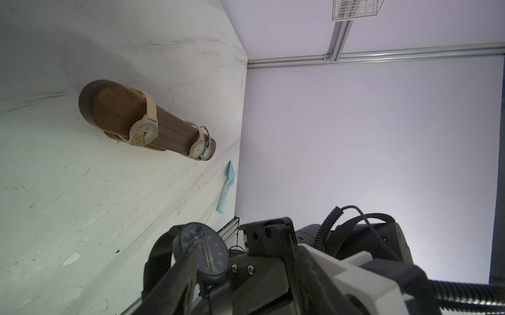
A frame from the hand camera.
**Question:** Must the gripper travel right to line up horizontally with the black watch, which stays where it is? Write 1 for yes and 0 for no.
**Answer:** 0

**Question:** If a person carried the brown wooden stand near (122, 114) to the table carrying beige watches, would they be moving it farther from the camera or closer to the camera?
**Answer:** Farther

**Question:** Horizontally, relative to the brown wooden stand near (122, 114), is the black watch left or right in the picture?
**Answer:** Right

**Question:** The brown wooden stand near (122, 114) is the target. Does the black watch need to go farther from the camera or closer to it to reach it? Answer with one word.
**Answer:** Farther

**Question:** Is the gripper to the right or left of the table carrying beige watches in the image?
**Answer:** Right

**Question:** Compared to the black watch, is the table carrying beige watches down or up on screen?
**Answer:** Up

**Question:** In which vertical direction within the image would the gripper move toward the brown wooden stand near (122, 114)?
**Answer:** Up

